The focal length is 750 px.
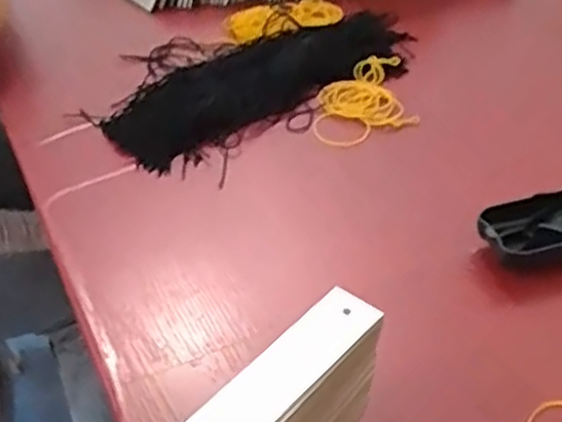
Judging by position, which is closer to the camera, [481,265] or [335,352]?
[335,352]

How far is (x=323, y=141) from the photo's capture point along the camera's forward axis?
64.5 centimetres

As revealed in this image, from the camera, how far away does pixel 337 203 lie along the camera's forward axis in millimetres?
588

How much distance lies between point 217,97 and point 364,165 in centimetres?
14.5

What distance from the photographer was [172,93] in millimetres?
671

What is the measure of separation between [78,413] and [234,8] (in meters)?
0.607

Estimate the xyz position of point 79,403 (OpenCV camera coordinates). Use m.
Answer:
(-0.284, 0.271, 1.048)

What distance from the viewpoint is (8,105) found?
0.674 m

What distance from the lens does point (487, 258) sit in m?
0.531

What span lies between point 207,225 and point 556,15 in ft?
1.792

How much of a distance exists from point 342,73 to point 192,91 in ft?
0.458

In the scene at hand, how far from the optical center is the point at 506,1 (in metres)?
0.889

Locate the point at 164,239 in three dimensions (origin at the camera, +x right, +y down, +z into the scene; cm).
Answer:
(-8.6, 2.2, 55.7)

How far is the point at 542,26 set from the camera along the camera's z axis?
2.809 ft

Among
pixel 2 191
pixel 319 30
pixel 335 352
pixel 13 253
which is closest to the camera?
pixel 335 352

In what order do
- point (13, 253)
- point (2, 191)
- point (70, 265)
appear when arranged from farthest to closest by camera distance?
point (2, 191)
point (13, 253)
point (70, 265)

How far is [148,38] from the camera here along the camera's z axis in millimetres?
763

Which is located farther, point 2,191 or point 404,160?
point 2,191

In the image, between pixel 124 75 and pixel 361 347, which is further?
pixel 124 75

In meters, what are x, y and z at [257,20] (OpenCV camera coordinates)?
(-0.023, -0.191, 0.765)

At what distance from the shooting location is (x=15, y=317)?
897 millimetres

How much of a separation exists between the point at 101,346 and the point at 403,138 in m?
0.318

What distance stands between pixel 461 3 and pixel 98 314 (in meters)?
0.570
